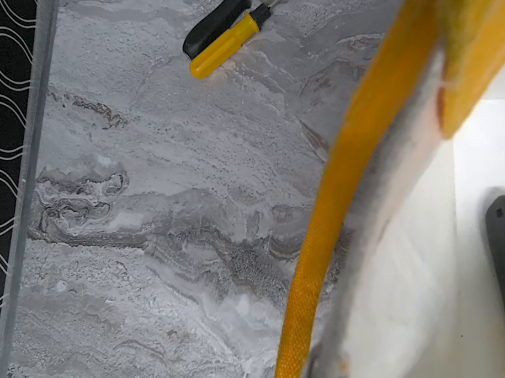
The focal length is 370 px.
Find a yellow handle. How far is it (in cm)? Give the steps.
Pixel: (227, 44)
Edge pixels: (192, 75), (254, 20)
Span in pixels = sqrt((254 - 192)**2 + (75 - 20)**2) = 83 px
Physical span ~ 7.4 cm
Distance = focal length * physical span / span in pixels = 370 * 7.4 / 83 = 33.0 cm
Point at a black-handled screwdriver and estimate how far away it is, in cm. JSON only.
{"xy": [235, 5], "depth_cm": 34.8}
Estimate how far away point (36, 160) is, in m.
0.402
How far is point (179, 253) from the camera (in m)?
0.328
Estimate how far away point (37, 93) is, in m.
0.431
